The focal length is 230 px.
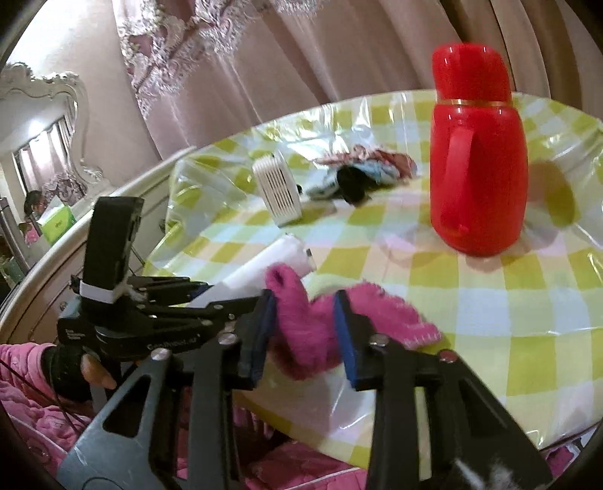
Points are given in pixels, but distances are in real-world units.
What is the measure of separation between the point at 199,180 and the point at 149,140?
24.56 inches

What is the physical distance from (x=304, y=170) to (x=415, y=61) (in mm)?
415

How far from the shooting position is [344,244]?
12.28 inches

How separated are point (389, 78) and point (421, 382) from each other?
613 millimetres

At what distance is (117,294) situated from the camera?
107mm

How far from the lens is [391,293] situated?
0.221m

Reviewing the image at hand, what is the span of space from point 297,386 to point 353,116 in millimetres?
573

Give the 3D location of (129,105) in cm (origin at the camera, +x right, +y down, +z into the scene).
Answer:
(-80.0, -61.0, 69.7)

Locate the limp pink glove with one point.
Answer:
(309, 332)

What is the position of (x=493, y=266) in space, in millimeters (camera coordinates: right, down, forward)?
(209, 31, 190)

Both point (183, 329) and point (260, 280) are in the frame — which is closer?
point (183, 329)

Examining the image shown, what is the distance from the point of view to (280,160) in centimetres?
35.9

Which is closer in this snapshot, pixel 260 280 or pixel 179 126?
pixel 260 280

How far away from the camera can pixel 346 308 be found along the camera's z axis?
10.5 centimetres

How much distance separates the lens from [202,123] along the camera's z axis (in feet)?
2.349

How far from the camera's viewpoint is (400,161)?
39.6 centimetres

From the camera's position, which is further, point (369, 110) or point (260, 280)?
point (369, 110)

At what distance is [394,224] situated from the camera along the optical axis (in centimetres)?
31.3
